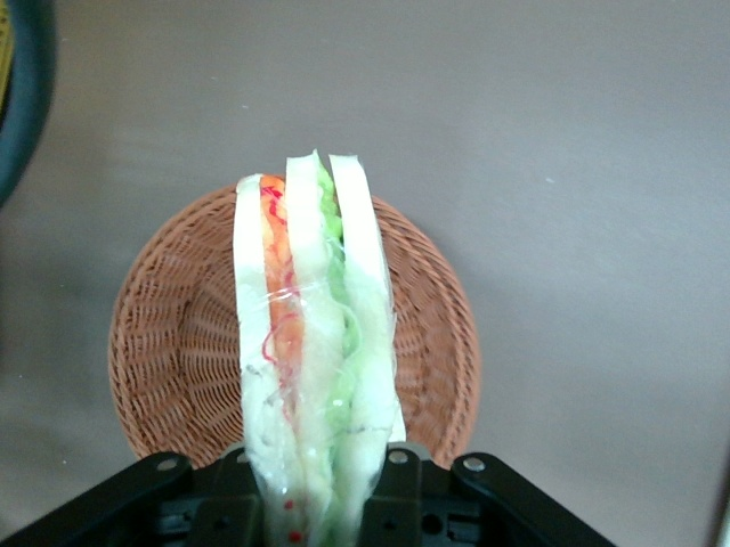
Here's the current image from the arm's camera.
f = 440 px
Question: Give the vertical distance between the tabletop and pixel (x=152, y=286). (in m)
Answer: It's 0.04 m up.

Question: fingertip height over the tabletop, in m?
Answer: The tips are 0.22 m up.

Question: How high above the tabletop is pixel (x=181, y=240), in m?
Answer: Its height is 0.05 m.

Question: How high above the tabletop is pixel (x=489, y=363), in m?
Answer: Its height is 0.00 m.

